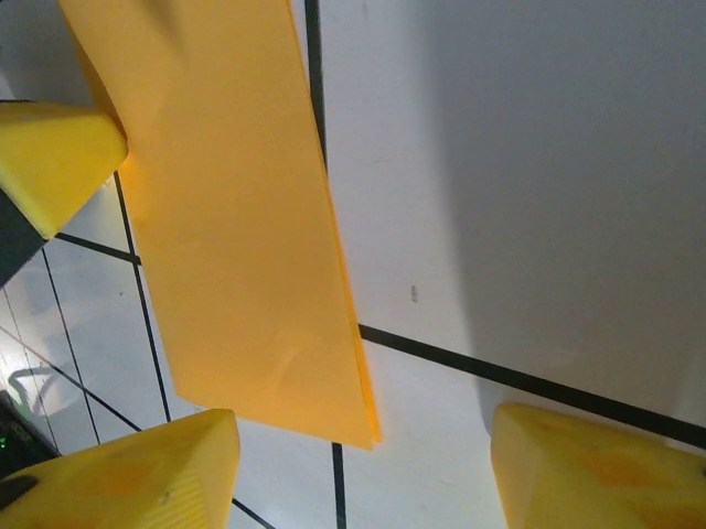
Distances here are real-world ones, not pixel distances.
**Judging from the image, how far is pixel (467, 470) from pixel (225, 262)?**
3.5 inches

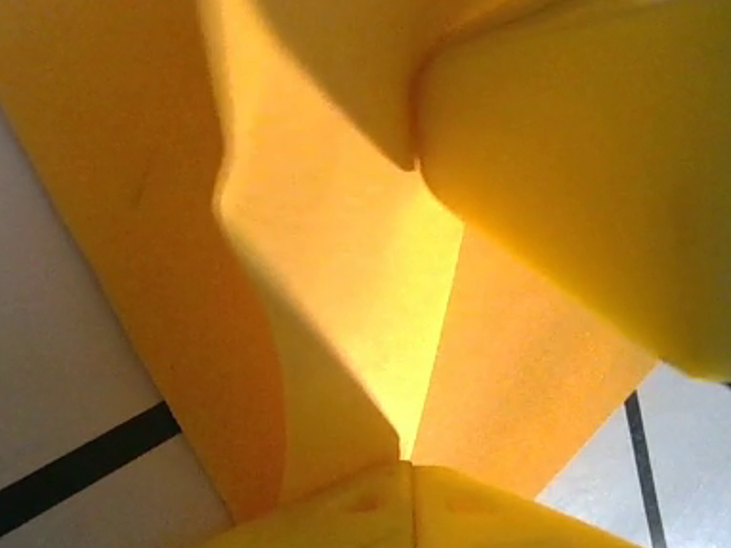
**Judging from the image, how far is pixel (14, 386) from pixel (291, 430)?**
1.2 inches

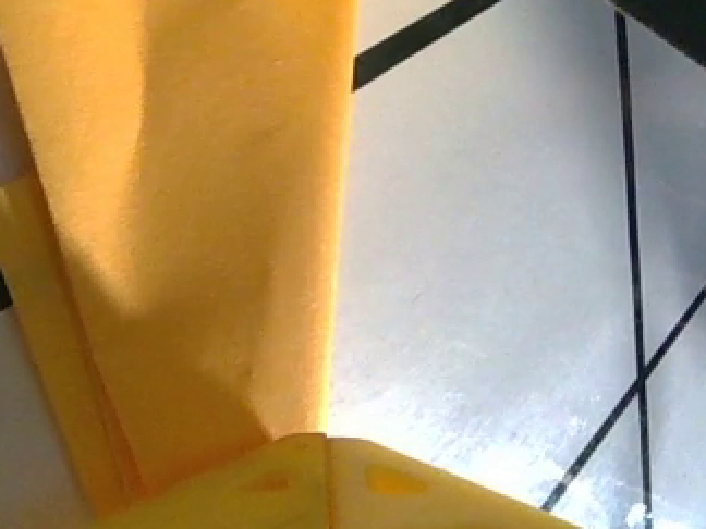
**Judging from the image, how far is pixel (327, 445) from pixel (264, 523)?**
0.7 inches

